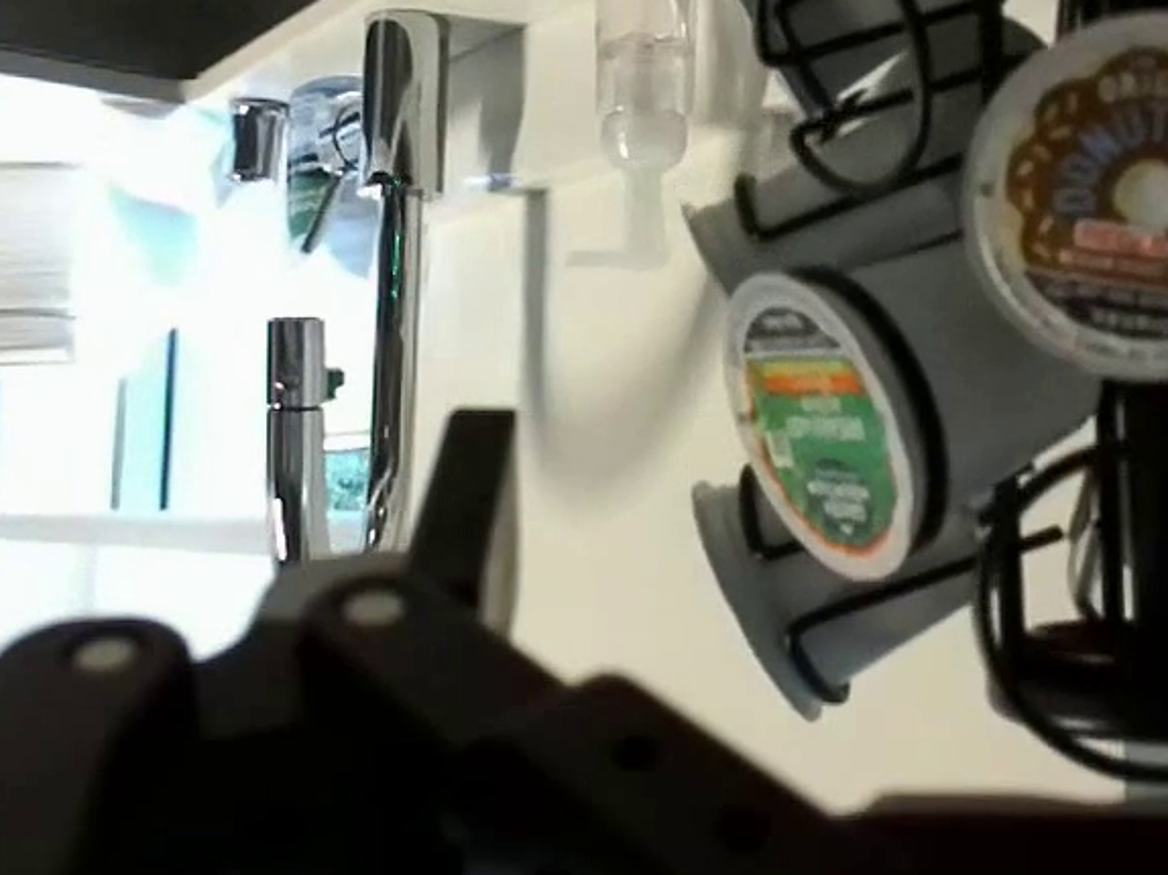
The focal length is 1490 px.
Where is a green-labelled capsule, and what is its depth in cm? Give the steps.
Location: (823, 432)
Edges: (771, 275), (978, 494)
Size in pixels = sqrt((978 - 771)^2 + (494 - 275)^2) = 301 px
Actual size: about 4.5 cm
Distance = focal length * actual size / size in pixels = 1490 * 4.5 / 301 = 22.3 cm
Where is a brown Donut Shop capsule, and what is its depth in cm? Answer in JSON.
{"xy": [1160, 196], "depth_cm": 20.3}
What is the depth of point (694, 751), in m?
0.09
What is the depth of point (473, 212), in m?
1.02
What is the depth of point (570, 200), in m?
0.93
